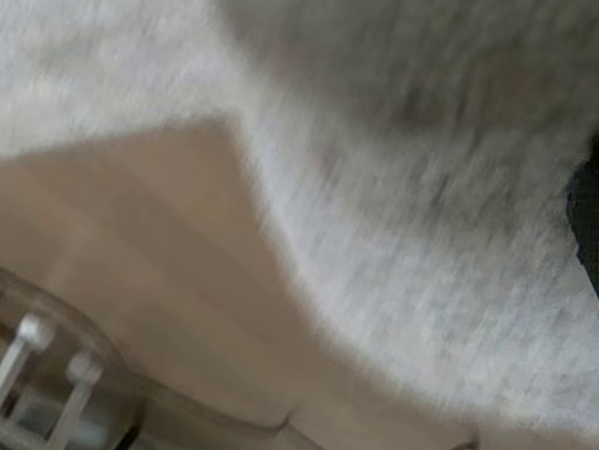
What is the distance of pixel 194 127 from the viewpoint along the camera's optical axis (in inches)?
16.51

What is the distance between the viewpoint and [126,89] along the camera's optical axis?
0.405 metres

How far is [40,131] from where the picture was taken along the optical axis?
49.3 cm

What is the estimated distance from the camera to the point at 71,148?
500mm

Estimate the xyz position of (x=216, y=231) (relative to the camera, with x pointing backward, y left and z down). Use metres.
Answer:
(-0.538, 0.057, 0.004)

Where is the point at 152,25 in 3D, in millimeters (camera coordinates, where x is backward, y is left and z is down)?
(-347, 65, -88)

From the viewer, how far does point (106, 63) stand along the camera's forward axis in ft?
1.273

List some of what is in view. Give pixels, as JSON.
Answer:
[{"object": "rug", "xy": [468, 276]}]

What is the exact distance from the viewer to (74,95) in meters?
0.430

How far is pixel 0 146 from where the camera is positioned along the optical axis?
0.541 metres

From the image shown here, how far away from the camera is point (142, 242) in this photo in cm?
61.6
